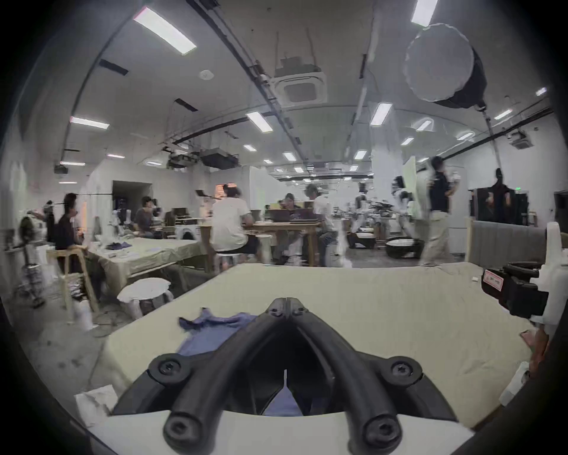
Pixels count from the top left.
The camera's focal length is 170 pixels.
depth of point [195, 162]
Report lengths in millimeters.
I'd estimate 6657 millimeters.

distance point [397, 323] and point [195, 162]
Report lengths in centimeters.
Approximately 834.7 centimeters.

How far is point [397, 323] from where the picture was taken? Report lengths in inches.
Estimated at 18.6 inches.

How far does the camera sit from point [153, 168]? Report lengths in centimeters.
524.8 centimeters or so.

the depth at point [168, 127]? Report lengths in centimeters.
Around 492.8 centimeters.

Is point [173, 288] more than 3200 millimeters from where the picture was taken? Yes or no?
no

